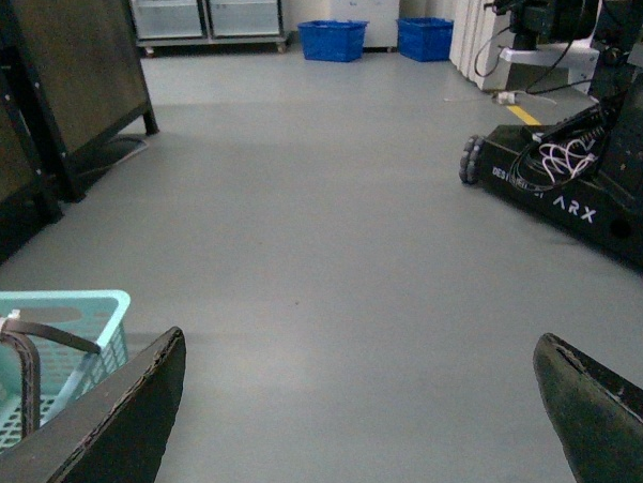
The spot at (487, 137) — depth?
128.3 cm or so.
The spot at (15, 125) — depth?
111.5 cm or so.
The spot at (158, 394) — depth?
8.3 cm or so.
The spot at (582, 452) — depth?
8.2 cm or so.
The spot at (87, 434) — depth?
6.5 cm or so.
The spot at (622, 449) — depth?
7.3 cm or so.
Estimate the distance from the camera to the spot at (54, 150).
Estimated at 126.6 cm.
